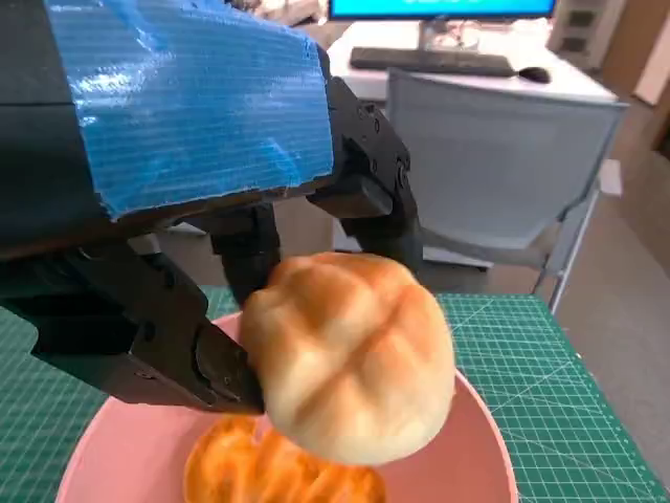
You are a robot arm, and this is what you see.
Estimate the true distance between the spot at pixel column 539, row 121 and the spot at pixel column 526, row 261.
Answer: Estimated: 38.8 centimetres.
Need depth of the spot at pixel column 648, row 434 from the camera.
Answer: The depth is 108.9 centimetres.
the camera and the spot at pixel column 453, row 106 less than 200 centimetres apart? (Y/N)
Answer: Y.
